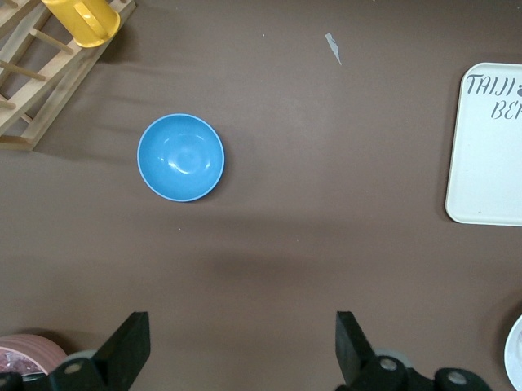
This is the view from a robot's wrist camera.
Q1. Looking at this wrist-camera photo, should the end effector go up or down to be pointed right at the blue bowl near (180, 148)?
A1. Up.

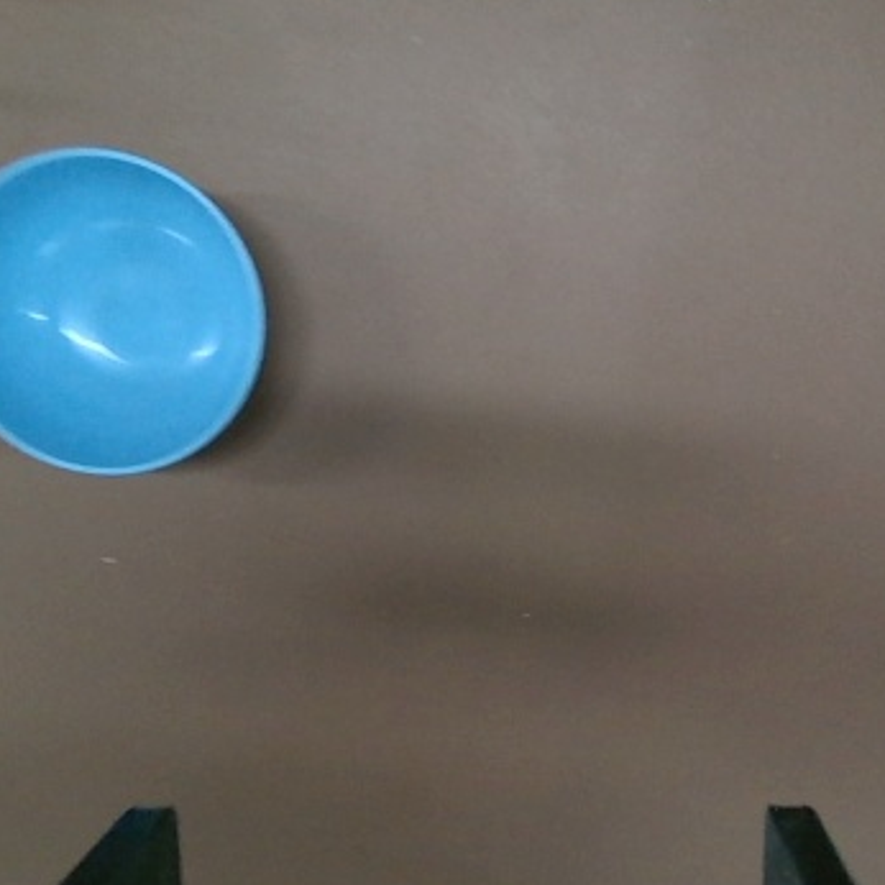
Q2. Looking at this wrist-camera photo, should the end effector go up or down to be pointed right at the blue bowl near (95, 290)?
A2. Up.

